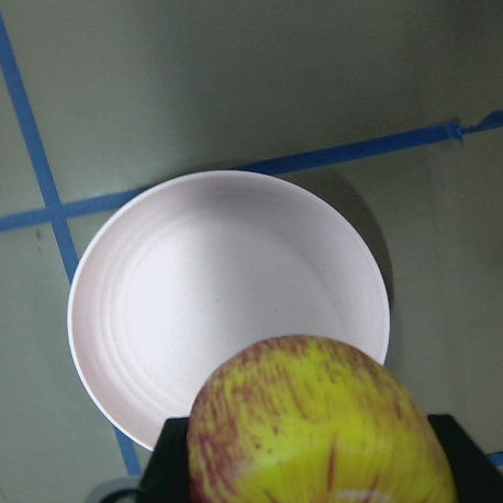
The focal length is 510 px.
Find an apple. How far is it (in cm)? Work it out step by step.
Pixel: (304, 428)
Endpoints: (189, 426), (429, 426)
Span in pixels = 429 − 189 = 240 px
Real span ≈ 6.8 cm
Distance = focal length × real span ÷ span in pixels = 510 × 6.8 ÷ 240 = 14.4 cm
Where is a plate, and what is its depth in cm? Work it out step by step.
Pixel: (219, 261)
Endpoints: (71, 348), (362, 238)
Span in pixels = √((362 − 71)² + (348 − 238)²) = 311 px
Real span ≈ 19.3 cm
Distance = focal length × real span ÷ span in pixels = 510 × 19.3 ÷ 311 = 31.6 cm
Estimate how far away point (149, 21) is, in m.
0.296
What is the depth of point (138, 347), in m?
0.342
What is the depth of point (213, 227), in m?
0.322
